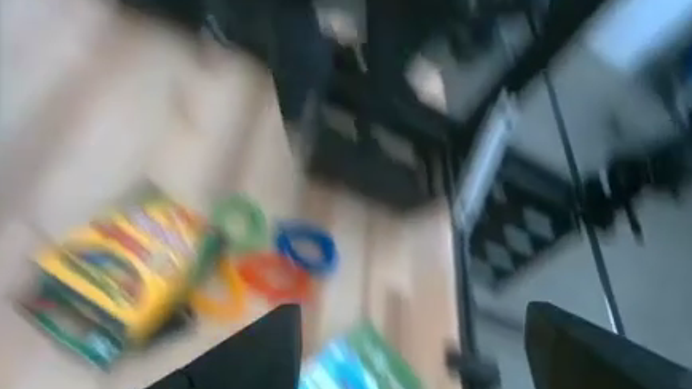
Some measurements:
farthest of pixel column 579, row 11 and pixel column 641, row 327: pixel column 641, row 327
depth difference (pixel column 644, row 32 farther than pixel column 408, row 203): 359.7 centimetres
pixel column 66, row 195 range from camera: 37.8 centimetres
